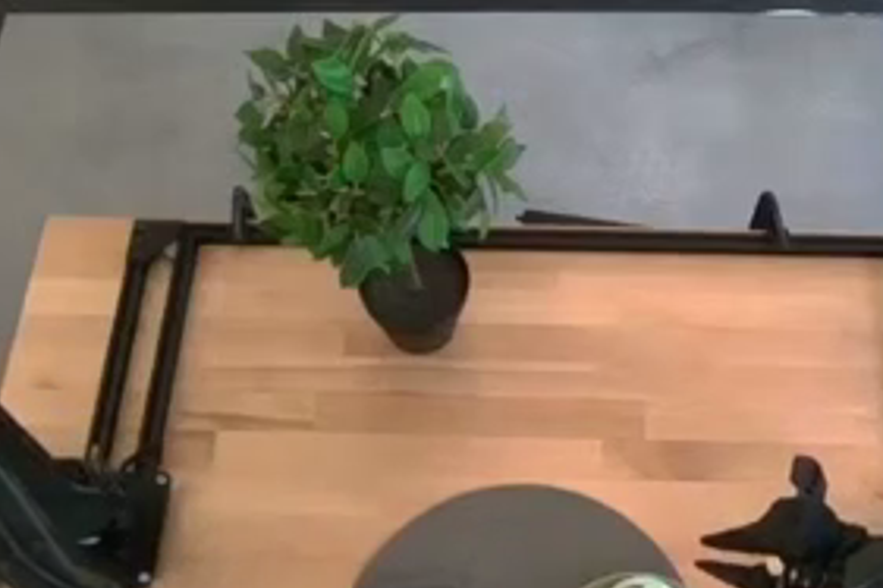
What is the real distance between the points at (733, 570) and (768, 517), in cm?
5.5
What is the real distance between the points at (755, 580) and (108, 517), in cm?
58.6
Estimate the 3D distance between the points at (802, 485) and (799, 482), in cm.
0.4
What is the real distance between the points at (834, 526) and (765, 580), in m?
0.07
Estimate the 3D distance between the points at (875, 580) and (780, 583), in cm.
12.3
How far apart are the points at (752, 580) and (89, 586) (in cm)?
51.4
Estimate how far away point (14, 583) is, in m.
0.68
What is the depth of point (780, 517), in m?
0.80
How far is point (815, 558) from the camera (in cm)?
76.9
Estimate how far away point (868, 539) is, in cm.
81.3
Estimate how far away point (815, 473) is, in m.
0.86
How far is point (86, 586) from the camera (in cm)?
69.8
